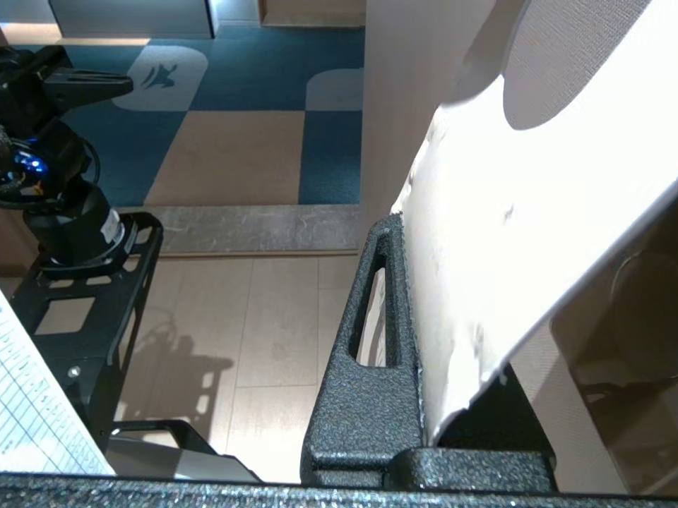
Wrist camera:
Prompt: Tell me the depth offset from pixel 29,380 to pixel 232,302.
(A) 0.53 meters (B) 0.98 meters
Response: (B) 0.98 meters

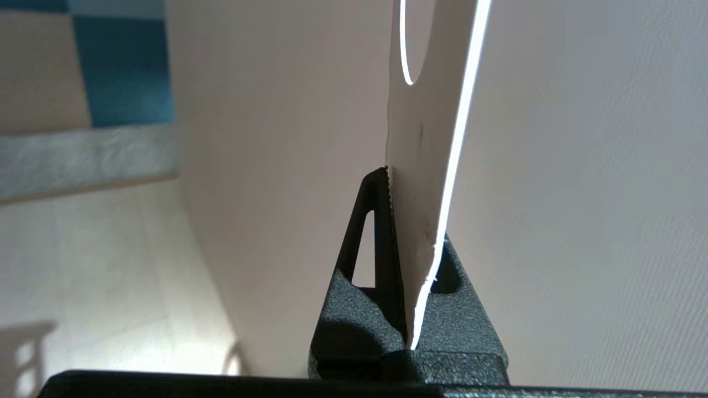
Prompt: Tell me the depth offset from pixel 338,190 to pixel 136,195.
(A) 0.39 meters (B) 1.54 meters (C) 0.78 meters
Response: (C) 0.78 meters

